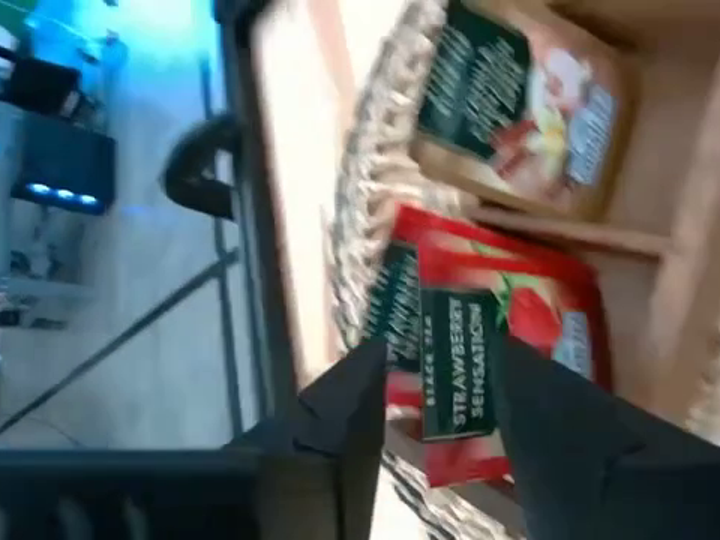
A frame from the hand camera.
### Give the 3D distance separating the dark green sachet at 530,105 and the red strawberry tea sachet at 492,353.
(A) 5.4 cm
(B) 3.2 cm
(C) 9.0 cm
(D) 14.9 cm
(C)

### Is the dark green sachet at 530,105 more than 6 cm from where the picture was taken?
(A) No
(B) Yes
(B)

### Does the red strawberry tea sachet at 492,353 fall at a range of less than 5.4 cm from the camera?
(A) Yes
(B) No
(B)

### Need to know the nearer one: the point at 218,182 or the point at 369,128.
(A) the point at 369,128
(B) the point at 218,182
(A)

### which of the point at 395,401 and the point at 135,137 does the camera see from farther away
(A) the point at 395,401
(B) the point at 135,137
(B)

